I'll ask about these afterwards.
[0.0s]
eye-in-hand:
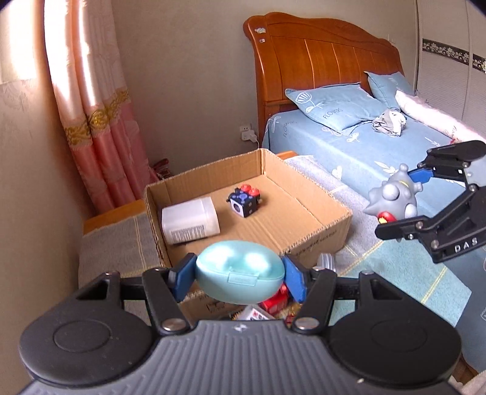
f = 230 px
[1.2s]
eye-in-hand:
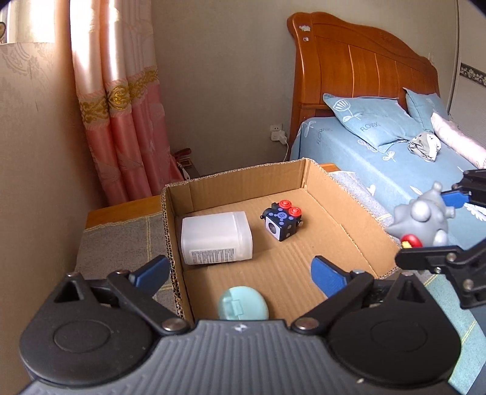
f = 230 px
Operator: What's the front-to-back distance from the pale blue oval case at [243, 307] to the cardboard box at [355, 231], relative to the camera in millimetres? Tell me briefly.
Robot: The cardboard box at [355, 231] sits 79 millimetres further back.
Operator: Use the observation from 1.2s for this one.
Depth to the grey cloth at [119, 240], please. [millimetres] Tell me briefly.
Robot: It's about 320 millimetres away.
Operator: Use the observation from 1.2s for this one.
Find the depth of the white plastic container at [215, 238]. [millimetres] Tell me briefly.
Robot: Estimated at 260 millimetres.
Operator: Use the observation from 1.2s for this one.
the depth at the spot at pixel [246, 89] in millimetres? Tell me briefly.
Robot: That's 1116 millimetres.
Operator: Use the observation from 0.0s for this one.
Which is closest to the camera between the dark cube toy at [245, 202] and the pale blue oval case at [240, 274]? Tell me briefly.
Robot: The pale blue oval case is nearer the lens.
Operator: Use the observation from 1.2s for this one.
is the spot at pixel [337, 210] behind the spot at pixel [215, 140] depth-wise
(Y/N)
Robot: N
